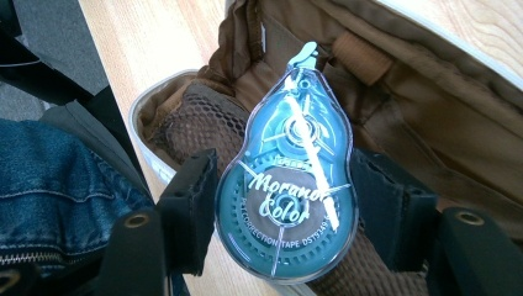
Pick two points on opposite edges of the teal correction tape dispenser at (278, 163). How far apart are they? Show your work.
Actual size ≈ 3.9 cm
Edges: (228, 167), (348, 159)
Size in the image = √((348 - 228)² + (167 - 159)²) = 120 px
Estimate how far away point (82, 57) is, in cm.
92.2
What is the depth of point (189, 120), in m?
0.147
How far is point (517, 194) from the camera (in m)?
0.118
